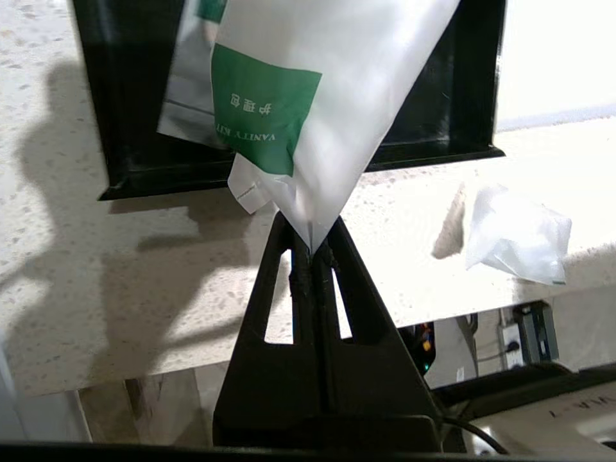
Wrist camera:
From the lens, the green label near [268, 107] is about 9 cm away.
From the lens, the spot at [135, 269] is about 25 cm away.
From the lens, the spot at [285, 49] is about 8 cm away.
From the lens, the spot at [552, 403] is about 41 cm away.
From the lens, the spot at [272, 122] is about 9 cm away.
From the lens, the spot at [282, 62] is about 8 cm away.
